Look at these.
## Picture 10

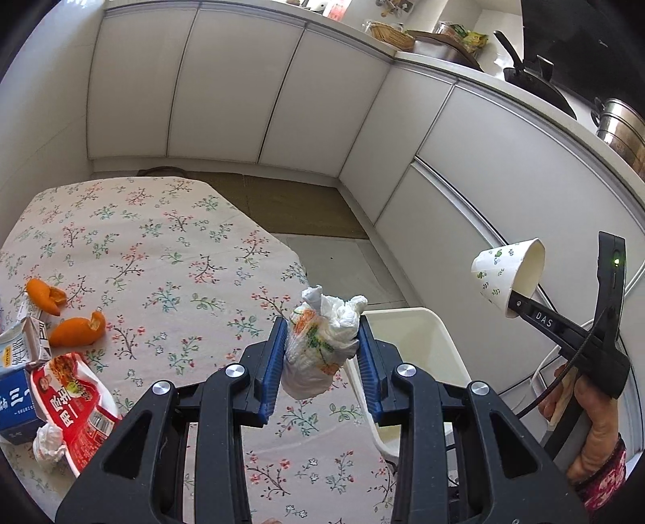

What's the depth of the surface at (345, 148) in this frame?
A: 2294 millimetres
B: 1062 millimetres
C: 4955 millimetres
B
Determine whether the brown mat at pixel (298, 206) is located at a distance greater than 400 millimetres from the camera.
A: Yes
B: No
A
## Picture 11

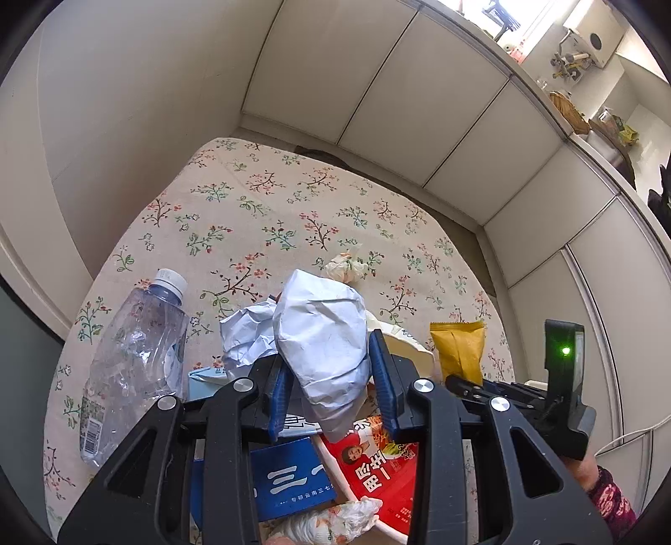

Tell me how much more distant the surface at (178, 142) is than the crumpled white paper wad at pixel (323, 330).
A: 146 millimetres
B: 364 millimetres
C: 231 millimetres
B
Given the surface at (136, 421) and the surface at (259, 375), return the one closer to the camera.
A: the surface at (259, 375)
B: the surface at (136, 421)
A
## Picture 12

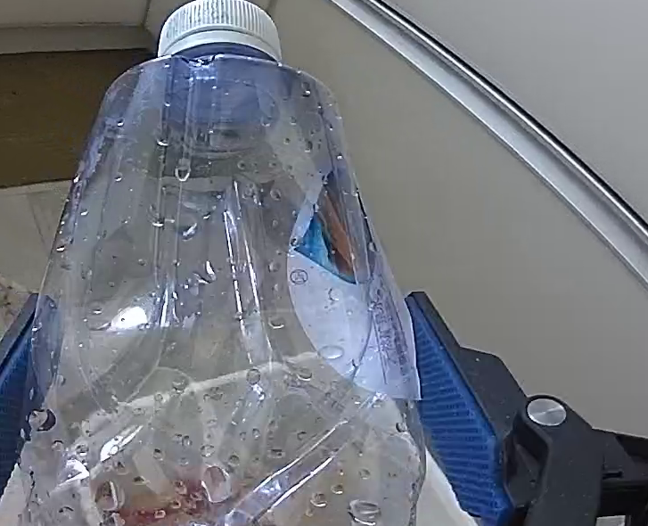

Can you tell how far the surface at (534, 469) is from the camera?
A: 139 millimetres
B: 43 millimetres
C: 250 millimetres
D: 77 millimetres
D
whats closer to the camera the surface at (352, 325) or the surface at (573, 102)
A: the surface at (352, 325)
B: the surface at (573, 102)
A
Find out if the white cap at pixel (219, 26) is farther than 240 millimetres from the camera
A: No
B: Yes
A
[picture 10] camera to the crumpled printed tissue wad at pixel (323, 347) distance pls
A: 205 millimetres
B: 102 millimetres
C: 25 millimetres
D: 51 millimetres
B
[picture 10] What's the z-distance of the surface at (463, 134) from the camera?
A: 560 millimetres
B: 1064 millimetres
A
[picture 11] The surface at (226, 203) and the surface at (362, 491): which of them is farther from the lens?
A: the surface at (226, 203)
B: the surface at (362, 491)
A
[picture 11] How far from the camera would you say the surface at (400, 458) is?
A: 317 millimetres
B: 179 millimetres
B
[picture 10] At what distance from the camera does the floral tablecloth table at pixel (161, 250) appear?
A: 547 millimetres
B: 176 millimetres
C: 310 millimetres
C
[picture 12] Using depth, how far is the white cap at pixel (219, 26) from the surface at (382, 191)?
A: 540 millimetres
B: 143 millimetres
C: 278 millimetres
A
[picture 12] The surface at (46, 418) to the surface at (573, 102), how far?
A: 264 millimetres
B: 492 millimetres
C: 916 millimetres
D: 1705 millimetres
B
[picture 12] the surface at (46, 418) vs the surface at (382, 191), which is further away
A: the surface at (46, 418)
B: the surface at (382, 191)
B
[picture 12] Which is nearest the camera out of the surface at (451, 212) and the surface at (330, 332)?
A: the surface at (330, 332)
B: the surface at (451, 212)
A
